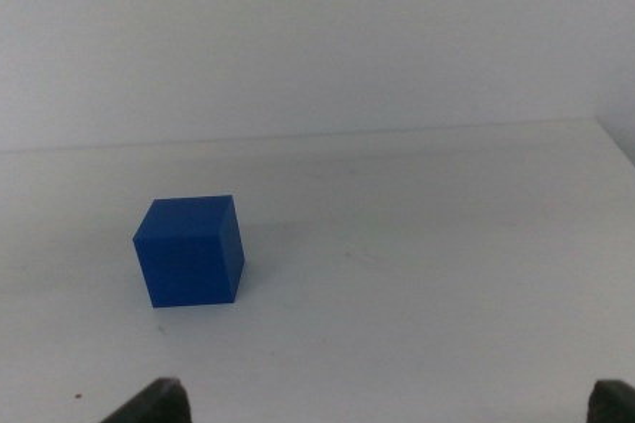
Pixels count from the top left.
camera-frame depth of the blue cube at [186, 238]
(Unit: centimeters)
38
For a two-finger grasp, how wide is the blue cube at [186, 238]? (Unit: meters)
0.07
